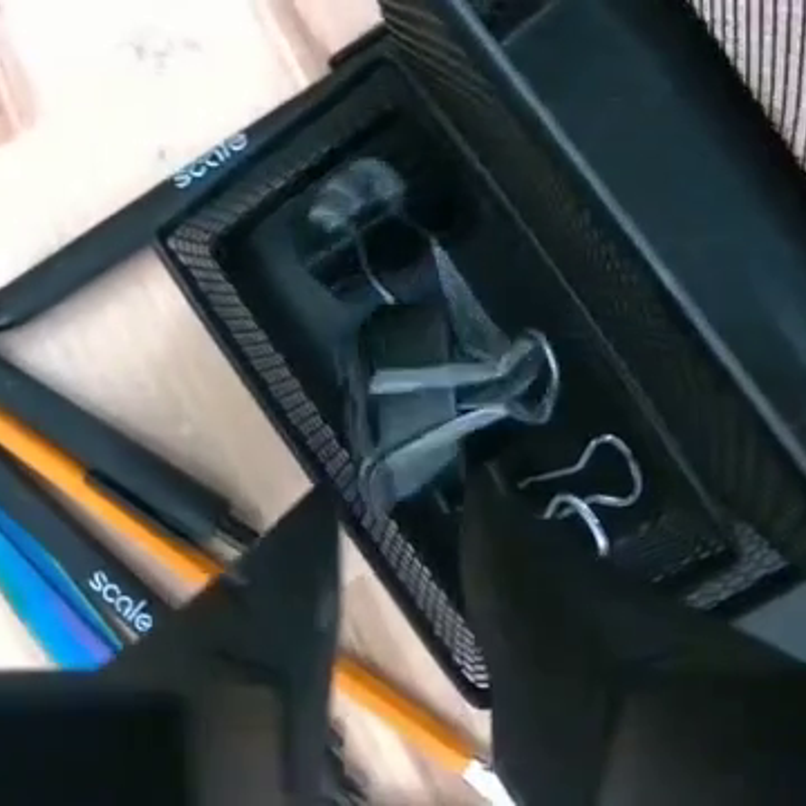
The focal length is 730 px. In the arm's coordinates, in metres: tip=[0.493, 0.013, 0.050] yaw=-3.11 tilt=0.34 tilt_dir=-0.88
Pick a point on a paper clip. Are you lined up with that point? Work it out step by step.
Paper clip: pixel (585, 484)
Going straight down, the gripper lands at: (449, 458)
Offset right in the picture: about 0.031 m
Offset up in the picture: about -0.004 m
Picture right, in the arm's axes = (cos(yaw), sin(yaw)) = (cos(-3.11), sin(-3.11)) = (-1.000, -0.032)
Picture up, in the arm's axes = (-sin(yaw), cos(yaw)) = (0.032, -1.000)
Move = offset right * picture right + offset up * picture up = 0.031 * (-1.000, -0.032) + (-0.004) * (0.032, -1.000) = (-0.031, 0.003) m
Target = tip + move = (0.493, 0.013) + (-0.031, 0.003) = (0.462, 0.016) m
Length of the move = sqrt((-0.031)^2 + 0.003^2) = 0.031 m
Lined up (within 0.02 m)? 0.031 >= 0.02, so no
